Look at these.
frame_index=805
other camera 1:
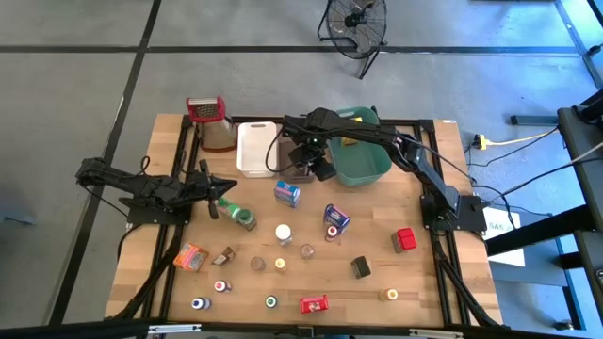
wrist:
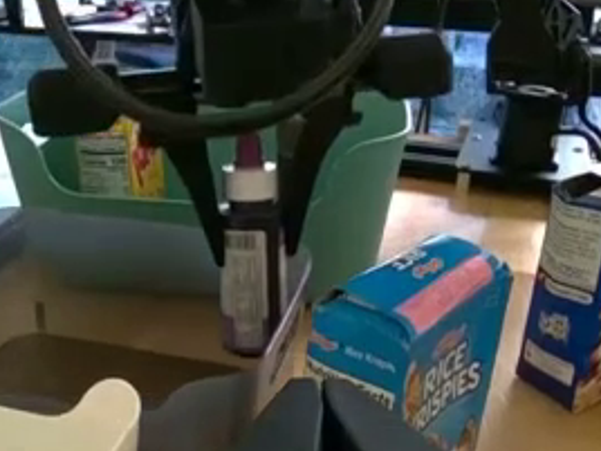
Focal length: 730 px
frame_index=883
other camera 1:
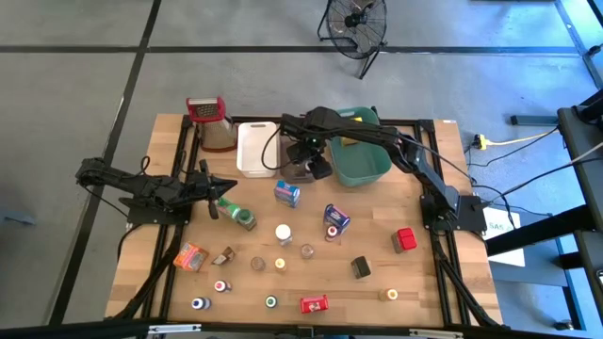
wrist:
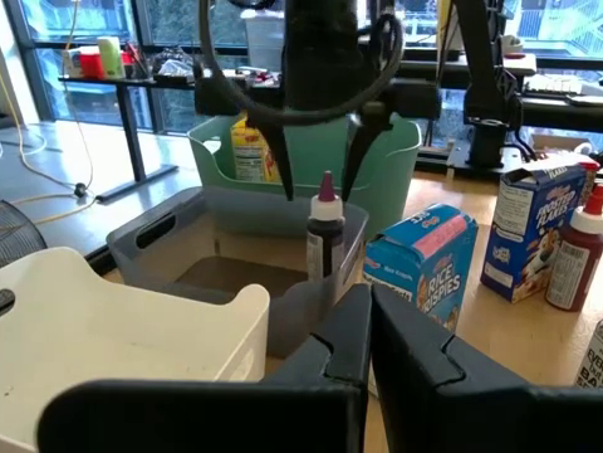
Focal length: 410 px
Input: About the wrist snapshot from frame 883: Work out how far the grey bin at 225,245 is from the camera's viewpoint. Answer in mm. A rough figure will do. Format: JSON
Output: {"result_mm": 463}
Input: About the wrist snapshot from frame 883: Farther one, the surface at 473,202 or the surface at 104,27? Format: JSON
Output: {"result": "surface at 104,27"}
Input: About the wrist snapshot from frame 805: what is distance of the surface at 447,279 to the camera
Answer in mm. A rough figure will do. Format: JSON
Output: {"result_mm": 253}
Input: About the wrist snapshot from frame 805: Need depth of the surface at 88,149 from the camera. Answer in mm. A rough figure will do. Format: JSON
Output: {"result_mm": 498}
